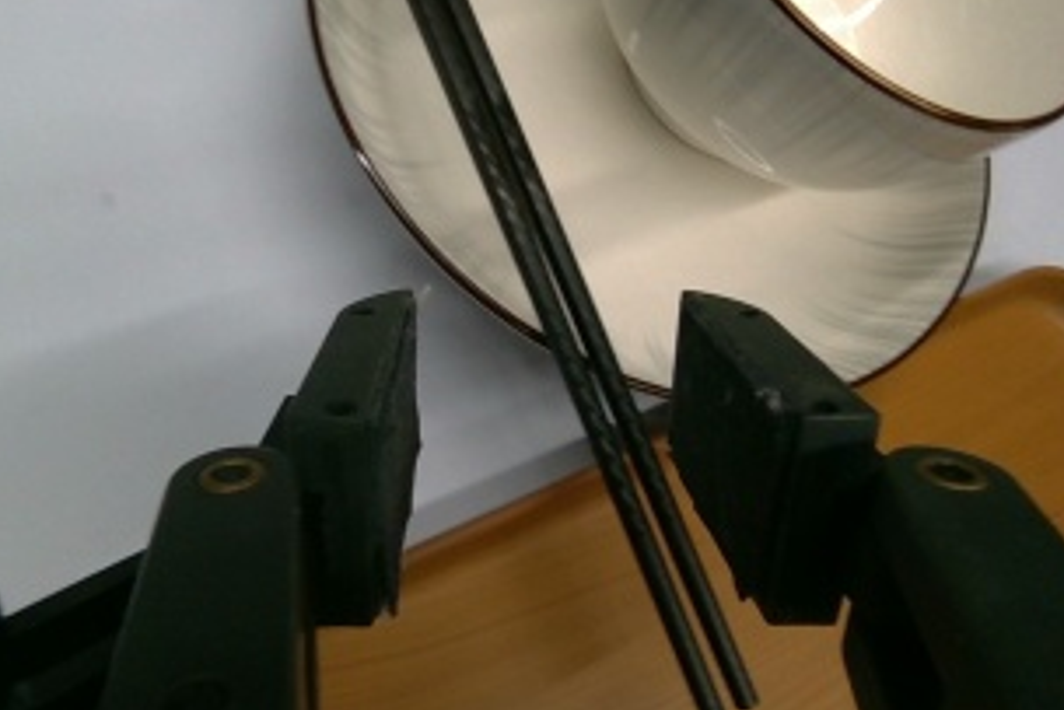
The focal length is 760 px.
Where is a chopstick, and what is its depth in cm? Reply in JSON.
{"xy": [537, 239], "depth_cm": 14.7}
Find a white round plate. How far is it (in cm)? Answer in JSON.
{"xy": [848, 260], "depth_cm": 20.3}
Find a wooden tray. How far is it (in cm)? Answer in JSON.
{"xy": [516, 676], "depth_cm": 15.3}
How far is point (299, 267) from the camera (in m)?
0.167
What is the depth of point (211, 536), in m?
0.066
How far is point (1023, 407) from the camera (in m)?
0.220
